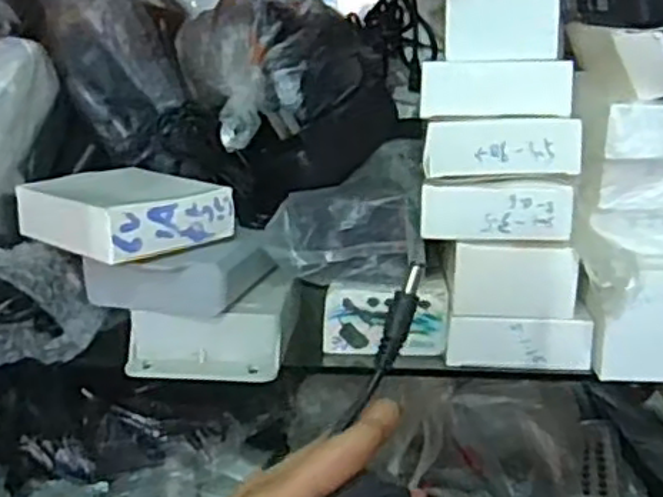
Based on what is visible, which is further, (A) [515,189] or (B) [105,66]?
(B) [105,66]

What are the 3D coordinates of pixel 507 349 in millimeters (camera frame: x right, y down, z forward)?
(97, 56, 445)

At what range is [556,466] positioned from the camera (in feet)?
2.040

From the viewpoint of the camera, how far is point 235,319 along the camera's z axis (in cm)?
43.7

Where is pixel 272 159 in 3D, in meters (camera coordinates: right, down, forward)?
(-0.036, -0.054, 0.492)

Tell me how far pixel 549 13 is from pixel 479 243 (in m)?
0.125

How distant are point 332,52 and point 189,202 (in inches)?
5.91

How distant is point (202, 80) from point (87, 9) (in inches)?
3.33

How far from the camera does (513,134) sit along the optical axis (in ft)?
1.353

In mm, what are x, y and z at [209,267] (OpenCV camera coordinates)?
(-63, 10, 420)

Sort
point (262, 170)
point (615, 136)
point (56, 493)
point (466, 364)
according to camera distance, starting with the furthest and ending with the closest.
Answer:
point (56, 493) → point (262, 170) → point (466, 364) → point (615, 136)

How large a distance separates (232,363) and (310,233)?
0.289 ft

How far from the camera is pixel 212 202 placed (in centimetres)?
43.6

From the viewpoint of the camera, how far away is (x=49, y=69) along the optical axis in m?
0.490

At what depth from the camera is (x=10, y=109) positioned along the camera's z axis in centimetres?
45.9

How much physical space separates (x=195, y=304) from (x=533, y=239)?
18.2 cm

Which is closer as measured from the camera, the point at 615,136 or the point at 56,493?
the point at 615,136

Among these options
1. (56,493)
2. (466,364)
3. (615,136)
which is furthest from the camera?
(56,493)

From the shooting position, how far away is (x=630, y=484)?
2.113ft

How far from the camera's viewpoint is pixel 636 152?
0.404 meters

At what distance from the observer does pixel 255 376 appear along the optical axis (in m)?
0.436

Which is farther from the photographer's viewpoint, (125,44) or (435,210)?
(125,44)

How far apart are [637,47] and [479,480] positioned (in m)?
0.341
